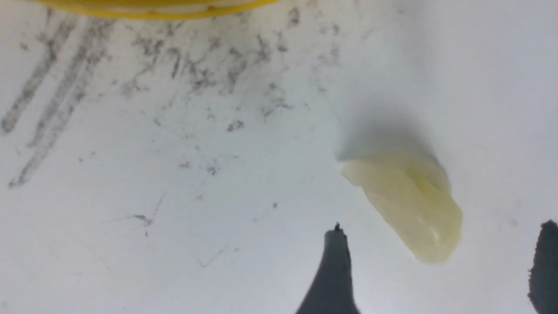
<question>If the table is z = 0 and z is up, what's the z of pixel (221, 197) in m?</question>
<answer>0.000 meters</answer>
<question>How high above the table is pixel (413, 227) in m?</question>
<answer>0.019 meters</answer>
